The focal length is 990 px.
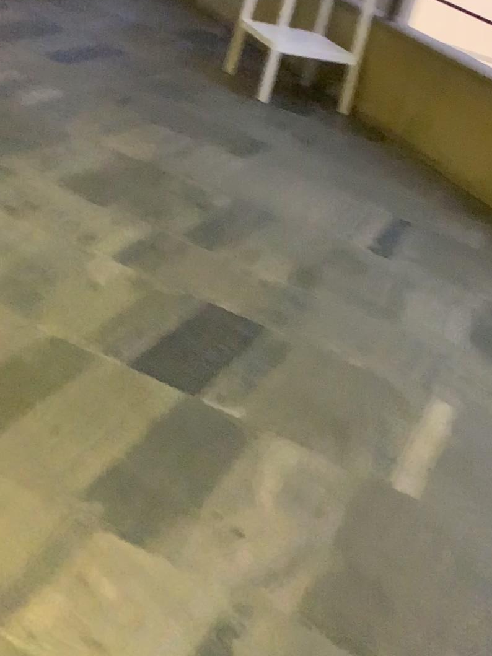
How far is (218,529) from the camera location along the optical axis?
1848 millimetres

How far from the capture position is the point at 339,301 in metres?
2.88

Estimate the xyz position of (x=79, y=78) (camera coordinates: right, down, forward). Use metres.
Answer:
(-0.72, -1.08, 4.25)

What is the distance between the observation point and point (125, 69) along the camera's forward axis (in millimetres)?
4575

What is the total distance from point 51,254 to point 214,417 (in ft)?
2.57

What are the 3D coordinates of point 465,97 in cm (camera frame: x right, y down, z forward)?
(98, -103, 431)

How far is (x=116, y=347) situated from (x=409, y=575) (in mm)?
867

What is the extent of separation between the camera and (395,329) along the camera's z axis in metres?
2.81

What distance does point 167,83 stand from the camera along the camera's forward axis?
4544 mm

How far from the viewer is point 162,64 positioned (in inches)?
191

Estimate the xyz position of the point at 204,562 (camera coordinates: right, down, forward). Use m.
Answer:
(-0.07, 0.40, 1.76)

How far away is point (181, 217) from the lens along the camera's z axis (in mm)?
3137

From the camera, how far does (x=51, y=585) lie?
1627 mm

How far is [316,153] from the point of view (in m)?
4.17

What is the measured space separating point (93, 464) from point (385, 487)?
0.62m
